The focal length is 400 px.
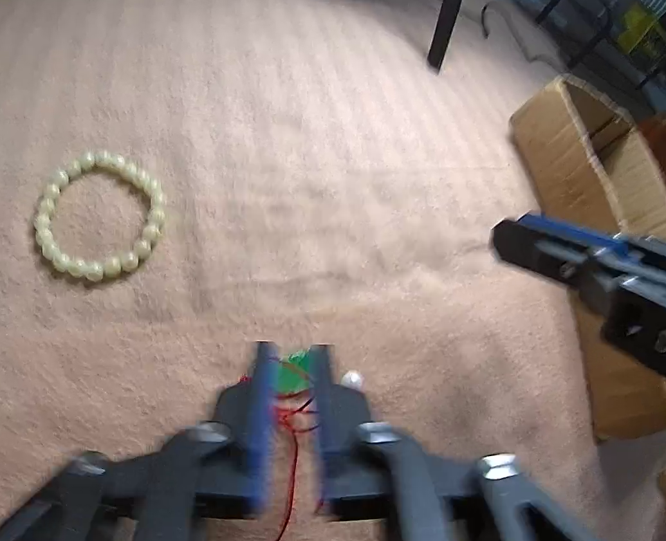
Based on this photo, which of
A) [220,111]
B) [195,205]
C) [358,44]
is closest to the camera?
[195,205]

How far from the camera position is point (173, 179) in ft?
0.537

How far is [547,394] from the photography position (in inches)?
8.06

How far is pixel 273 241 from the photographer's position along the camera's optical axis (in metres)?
0.172

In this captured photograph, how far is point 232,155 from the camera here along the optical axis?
0.591 ft

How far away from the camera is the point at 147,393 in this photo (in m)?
0.129

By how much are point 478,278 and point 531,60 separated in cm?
35.1

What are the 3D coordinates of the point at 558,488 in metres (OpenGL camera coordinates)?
(0.142, -0.133, -0.187)

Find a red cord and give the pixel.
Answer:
(293, 492)

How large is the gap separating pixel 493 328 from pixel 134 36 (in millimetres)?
268

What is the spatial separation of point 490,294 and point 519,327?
0.028m

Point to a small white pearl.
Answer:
(354, 379)

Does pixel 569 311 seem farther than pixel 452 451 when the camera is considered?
Yes

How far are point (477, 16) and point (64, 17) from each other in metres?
0.428

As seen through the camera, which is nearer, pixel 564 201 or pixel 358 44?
pixel 564 201

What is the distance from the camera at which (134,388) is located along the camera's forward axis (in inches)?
5.05

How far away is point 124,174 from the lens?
0.499ft

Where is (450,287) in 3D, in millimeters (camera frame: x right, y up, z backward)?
(61, -9, -202)

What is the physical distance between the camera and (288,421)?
146mm
